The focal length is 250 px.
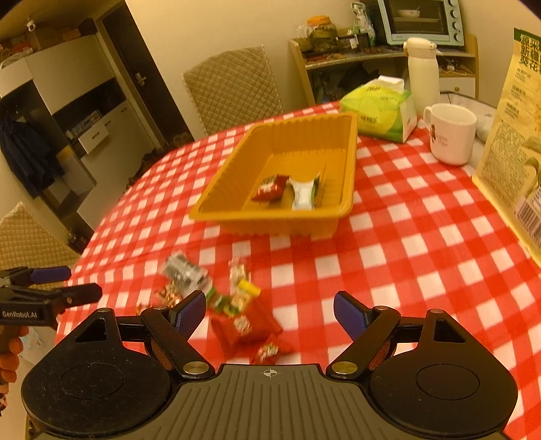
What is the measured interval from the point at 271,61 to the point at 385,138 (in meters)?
1.071

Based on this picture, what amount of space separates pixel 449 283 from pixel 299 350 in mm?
180

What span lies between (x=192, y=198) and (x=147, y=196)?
6.70 inches

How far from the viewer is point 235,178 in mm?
414

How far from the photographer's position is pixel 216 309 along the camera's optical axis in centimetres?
28.6

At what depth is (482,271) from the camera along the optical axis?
213mm

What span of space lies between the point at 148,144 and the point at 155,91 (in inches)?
28.15

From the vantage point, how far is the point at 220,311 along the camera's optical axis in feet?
0.950

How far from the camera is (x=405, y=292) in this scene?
0.239m

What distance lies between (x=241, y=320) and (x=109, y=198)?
2.504 meters

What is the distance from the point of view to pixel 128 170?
2460 millimetres

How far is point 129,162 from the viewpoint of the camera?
2.480 m

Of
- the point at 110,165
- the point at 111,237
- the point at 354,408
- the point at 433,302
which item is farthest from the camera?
the point at 110,165

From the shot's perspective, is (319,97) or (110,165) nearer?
(319,97)

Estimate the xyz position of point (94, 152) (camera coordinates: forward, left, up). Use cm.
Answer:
(193.4, 173.0, 79.7)

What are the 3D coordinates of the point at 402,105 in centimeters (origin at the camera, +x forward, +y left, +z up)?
(36.4, -23.5, 23.0)

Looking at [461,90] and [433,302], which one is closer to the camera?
[433,302]

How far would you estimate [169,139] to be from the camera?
10.205 ft

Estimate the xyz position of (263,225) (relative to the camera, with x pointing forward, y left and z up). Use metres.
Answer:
(0.330, 0.010, 0.011)

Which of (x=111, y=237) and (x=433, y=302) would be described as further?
(x=111, y=237)

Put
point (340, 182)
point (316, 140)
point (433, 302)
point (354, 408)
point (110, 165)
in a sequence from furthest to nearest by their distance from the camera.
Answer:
point (110, 165) > point (316, 140) > point (340, 182) > point (433, 302) > point (354, 408)

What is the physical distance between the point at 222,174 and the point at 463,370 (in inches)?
15.44

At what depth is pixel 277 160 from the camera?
19.21 inches
